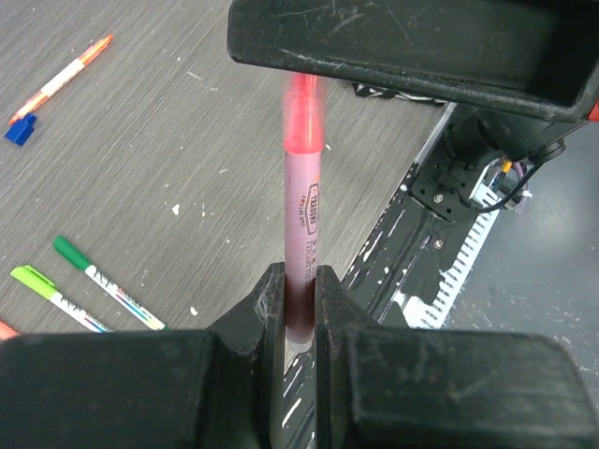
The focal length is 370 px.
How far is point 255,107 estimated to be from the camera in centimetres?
41.7

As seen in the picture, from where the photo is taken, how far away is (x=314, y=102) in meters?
0.096

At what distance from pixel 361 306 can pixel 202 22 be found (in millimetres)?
371

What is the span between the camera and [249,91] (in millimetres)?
419

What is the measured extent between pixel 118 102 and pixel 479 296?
467 mm

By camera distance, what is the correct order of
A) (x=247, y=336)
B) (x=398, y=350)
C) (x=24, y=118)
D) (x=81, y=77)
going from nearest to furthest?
(x=398, y=350)
(x=247, y=336)
(x=24, y=118)
(x=81, y=77)

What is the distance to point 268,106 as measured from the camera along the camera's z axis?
1.380 ft

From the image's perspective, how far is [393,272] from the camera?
0.422 meters

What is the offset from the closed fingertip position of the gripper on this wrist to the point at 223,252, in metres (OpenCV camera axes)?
(-0.078, 0.010, 0.237)

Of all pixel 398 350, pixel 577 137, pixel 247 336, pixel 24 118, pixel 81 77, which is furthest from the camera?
pixel 577 137

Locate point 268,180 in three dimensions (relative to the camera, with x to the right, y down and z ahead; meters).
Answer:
(-0.035, -0.051, 0.408)

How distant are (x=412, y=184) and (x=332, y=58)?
380mm

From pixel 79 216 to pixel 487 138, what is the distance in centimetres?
42.6

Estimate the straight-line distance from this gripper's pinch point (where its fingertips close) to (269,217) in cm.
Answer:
25.6

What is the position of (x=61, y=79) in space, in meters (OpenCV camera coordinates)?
(-0.243, -0.150, 0.370)

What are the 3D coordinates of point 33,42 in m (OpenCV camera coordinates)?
(-0.277, -0.191, 0.377)

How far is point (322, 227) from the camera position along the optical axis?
0.413 meters

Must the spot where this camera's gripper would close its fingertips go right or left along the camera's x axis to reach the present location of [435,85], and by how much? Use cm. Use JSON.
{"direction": "right", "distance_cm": 3.3}

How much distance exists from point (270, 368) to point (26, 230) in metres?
0.369

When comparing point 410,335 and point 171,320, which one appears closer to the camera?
point 410,335

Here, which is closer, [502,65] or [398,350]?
[398,350]

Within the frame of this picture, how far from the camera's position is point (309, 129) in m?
0.098

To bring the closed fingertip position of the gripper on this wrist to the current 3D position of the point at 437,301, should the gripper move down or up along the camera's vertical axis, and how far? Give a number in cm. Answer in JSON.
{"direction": "down", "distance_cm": 7.1}

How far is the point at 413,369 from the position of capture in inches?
1.29

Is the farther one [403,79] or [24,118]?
[24,118]

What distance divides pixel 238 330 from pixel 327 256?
1.090ft

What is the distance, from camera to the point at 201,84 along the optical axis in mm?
408
